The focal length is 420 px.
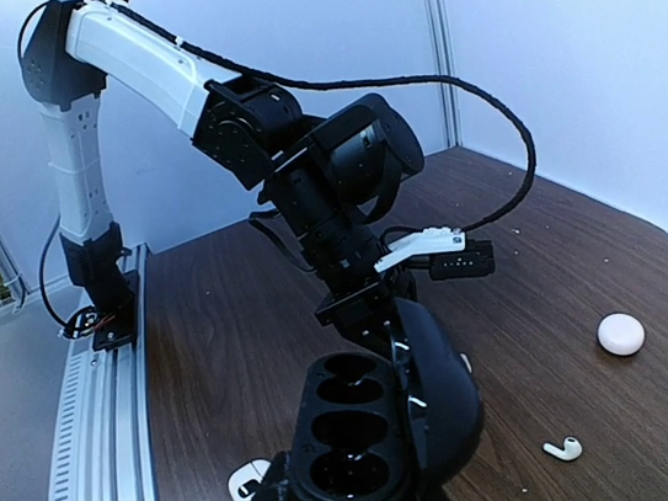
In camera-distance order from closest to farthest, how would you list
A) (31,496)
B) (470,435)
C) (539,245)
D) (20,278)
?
(470,435), (31,496), (539,245), (20,278)

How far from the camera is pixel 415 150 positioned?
0.999ft

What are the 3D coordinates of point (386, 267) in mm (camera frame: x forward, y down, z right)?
(326, 14, 41)

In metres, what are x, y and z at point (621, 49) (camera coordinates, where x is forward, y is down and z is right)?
(0.454, -0.290, 0.415)

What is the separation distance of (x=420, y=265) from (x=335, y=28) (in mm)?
614

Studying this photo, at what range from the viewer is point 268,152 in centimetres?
30.0

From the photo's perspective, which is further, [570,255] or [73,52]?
[570,255]

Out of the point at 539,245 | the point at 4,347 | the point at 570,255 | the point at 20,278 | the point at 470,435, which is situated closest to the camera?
the point at 470,435

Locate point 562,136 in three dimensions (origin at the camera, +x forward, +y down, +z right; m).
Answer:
(0.631, -0.199, 0.396)

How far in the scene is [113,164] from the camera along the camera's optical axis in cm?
68.4

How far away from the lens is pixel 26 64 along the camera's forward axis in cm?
32.7

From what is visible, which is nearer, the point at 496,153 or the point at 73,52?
the point at 73,52

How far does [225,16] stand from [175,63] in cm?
45.4

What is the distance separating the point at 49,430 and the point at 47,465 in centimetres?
5.6

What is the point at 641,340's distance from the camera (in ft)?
1.048

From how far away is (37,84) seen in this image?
13.20 inches

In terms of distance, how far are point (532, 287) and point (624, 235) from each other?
190 millimetres

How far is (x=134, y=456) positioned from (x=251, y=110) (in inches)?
13.36

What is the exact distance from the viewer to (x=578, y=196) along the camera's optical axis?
1.969 ft

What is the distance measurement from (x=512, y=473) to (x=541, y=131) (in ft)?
2.003

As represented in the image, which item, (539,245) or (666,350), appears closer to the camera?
(666,350)

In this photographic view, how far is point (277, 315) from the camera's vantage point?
50.6cm

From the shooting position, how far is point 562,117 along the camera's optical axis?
0.616 m
